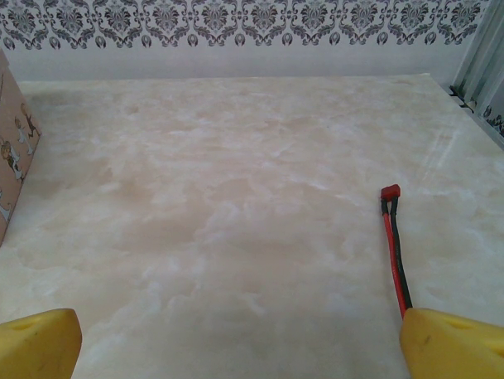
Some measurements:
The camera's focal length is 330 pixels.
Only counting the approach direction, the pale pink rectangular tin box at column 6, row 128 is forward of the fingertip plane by 197 millimetres.
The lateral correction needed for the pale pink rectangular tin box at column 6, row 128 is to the left.
